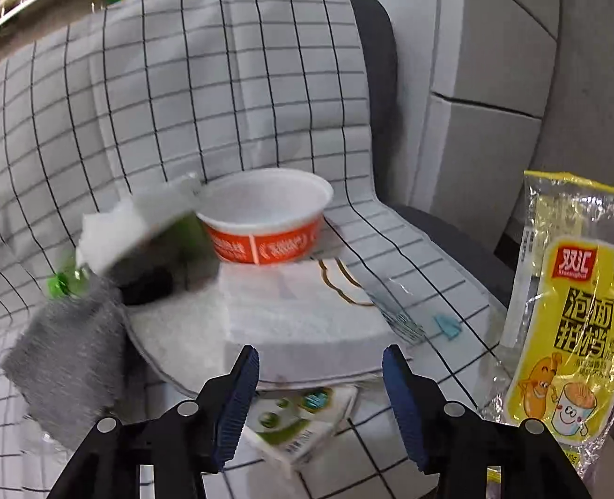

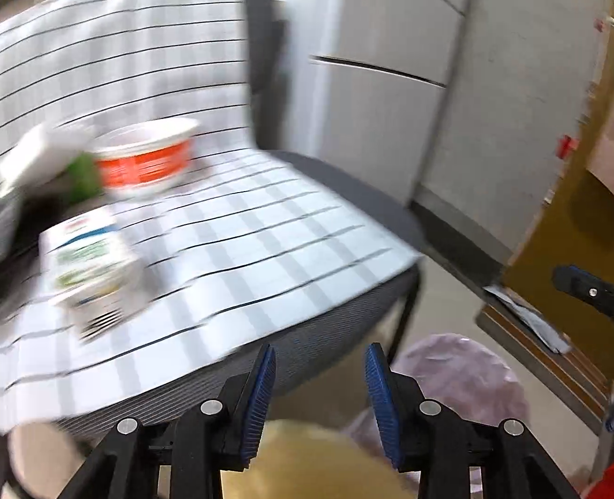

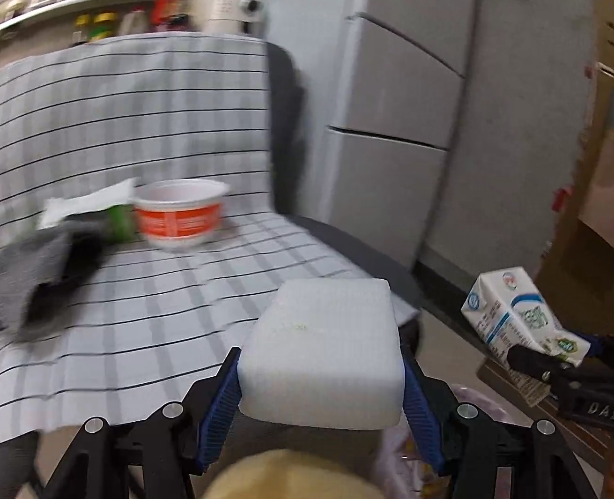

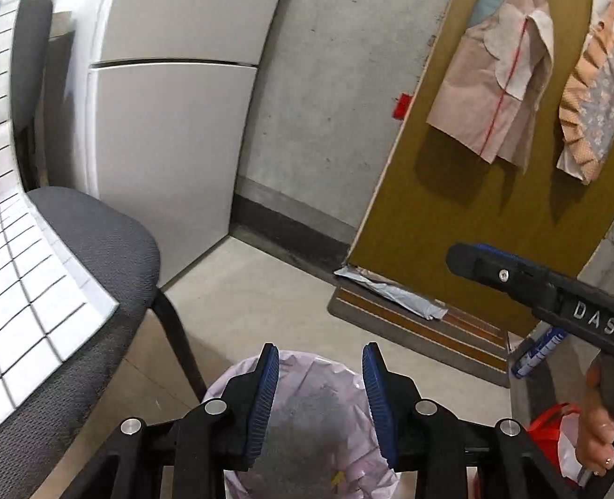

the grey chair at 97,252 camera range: 19 cm
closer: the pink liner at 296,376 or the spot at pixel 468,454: the spot at pixel 468,454
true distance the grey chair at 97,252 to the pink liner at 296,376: 33 cm
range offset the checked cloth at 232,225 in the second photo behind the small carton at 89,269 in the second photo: 12 cm
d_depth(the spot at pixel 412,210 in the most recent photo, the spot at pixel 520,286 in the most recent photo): 66 cm
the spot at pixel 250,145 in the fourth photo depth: 93 cm
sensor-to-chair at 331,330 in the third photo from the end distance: 19 cm
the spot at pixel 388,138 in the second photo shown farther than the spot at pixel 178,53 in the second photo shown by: 38 cm
